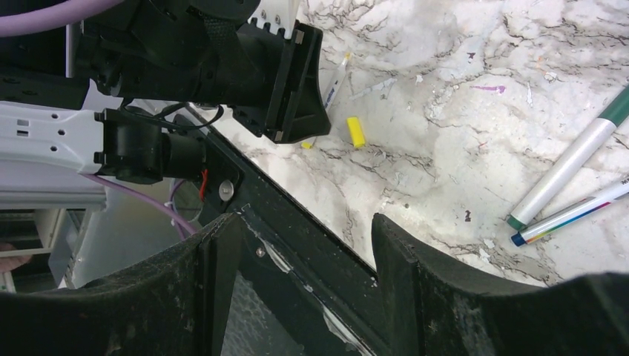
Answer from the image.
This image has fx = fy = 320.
gripper approach offset of the blue cap (millimeters): 39
left/right shift for the blue cap (millimeters; count right as positive): 155
